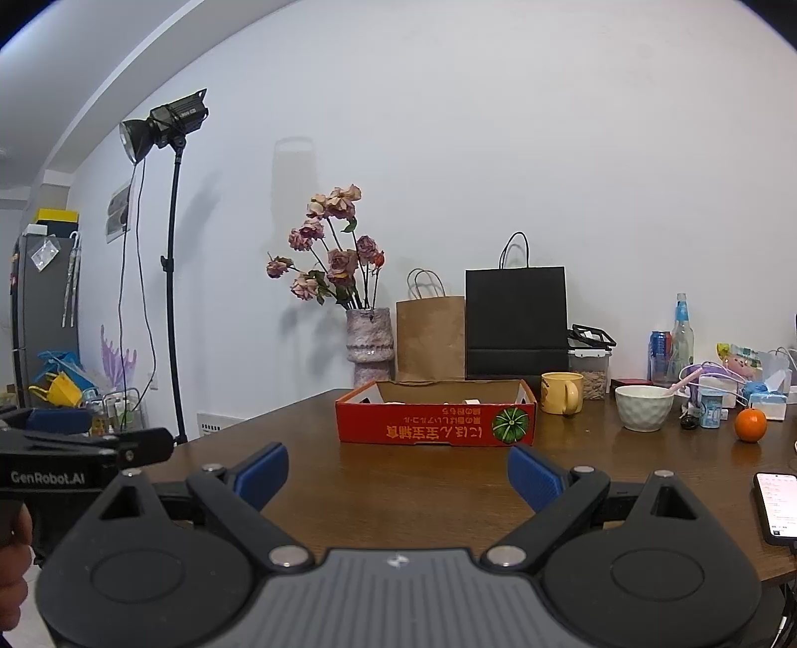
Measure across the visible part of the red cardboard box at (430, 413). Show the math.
True size ≈ 32.3 cm
Endpoints: (335, 415), (536, 412)
Apparent size = √((536 - 335)² + (415 - 412)²) = 201 px
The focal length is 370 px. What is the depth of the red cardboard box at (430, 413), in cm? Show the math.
Depth = focal length · true size / apparent size = 370 · 32.3 / 201 = 59.5 cm
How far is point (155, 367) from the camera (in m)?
1.576
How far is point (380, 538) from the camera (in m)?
0.324
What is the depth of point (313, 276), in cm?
96.0
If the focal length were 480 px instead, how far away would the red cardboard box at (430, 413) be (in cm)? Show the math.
Depth = focal length · true size / apparent size = 480 · 32.3 / 201 = 77.1 cm
